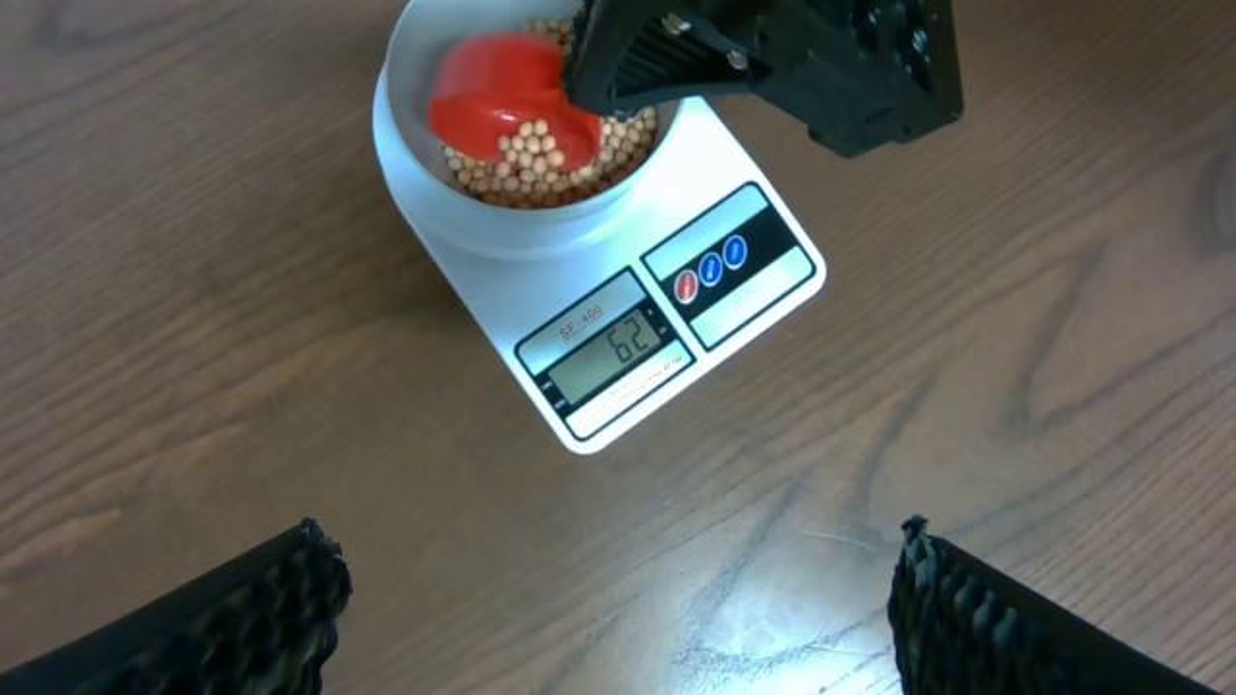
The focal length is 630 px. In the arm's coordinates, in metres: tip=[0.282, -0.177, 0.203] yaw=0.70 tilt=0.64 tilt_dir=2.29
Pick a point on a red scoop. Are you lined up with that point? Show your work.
Red scoop: at (499, 93)
Where the gripper would land, going straight down: (626, 497)
Gap right in the image ≈ -0.043 m
Gap up in the image ≈ 0.140 m
Image right, in the arm's axes = (cos(yaw), sin(yaw)) = (cos(0.70), sin(0.70)) = (0.765, 0.644)
Image up, in the arm's axes = (-sin(yaw), cos(yaw)) = (-0.644, 0.765)
Move = gap right × image right + gap up × image up = -0.043 × (0.765, 0.644) + 0.140 × (-0.644, 0.765) = (-0.123, 0.079) m
Goal = tip + move = (0.282, -0.177) + (-0.123, 0.079) = (0.159, -0.098) m
Length of the move = √((-0.123)² + 0.079²) = 0.146 m
Lined up (within 0.02 m)? 0.146 ≥ 0.02, so no
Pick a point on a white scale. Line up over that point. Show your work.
White scale: at (620, 288)
Where the gripper would land, going straight down: (626, 497)
Gap right in the image ≈ -0.003 m
Gap up in the image ≈ 0.096 m
Image right, in the arm's axes = (cos(yaw), sin(yaw)) = (cos(0.70), sin(0.70)) = (0.765, 0.644)
Image up, in the arm's axes = (-sin(yaw), cos(yaw)) = (-0.644, 0.765)
Move = gap right × image right + gap up × image up = -0.003 × (0.765, 0.644) + 0.096 × (-0.644, 0.765) = (-0.064, 0.072) m
Goal = tip + move = (0.282, -0.177) + (-0.064, 0.072) = (0.218, -0.105) m
Length of the move = √((-0.064)² + 0.072²) = 0.096 m
Lined up already (within 0.02 m)? 0.096 ≥ 0.02, so no
